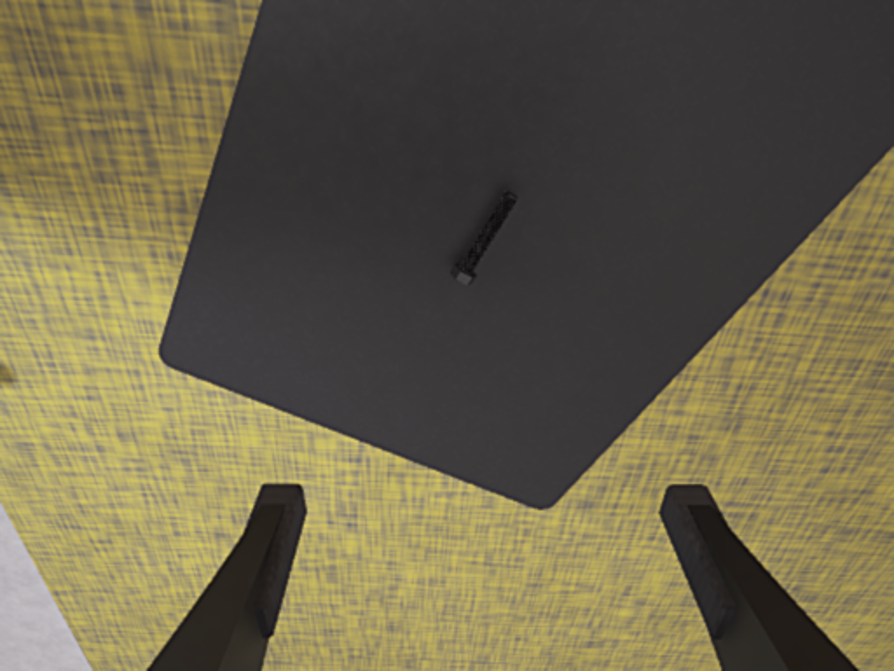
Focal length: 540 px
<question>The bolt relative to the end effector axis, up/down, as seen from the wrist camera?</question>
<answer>You need 2.3 centimeters up.</answer>
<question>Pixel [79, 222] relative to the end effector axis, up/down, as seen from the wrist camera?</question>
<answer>You need 2.7 centimeters up.</answer>
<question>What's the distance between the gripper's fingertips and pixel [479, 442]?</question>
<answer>About 15.1 centimeters.</answer>
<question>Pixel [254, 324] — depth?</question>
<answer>Roughly 24.4 centimeters.</answer>
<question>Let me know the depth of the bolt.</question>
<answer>Looks like 21.4 centimeters.</answer>
